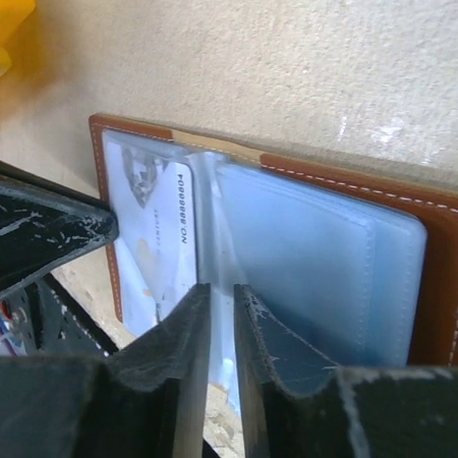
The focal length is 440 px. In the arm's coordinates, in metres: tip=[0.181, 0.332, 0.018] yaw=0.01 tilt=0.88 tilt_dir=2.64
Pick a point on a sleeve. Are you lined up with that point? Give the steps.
Sleeve: pixel (214, 224)
Spot straight below the gripper: (225, 295)
Offset right in the picture ≈ -0.006 m
Offset up in the picture ≈ 0.024 m
Picture right, in the arm's axes = (cos(yaw), sin(yaw)) = (cos(0.01), sin(0.01)) = (1.000, 0.010)
Picture up, in the arm's axes = (-sin(yaw), cos(yaw)) = (-0.010, 1.000)
Move = offset right × picture right + offset up × picture up = -0.006 × (1.000, 0.010) + 0.024 × (-0.010, 1.000) = (-0.006, 0.024) m
Goal = tip + move = (0.181, 0.332) + (-0.006, 0.024) = (0.175, 0.356) m
Length of the move = √((-0.006)² + 0.024²) = 0.025 m
Lined up (within 0.02 m)? 0.025 ≥ 0.02, so no
